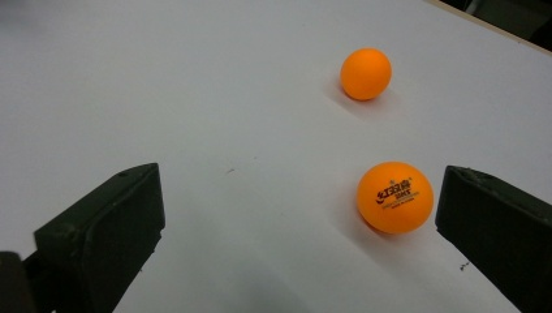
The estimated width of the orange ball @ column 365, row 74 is 3.8 cm.
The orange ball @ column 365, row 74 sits 21.5 cm from the camera.
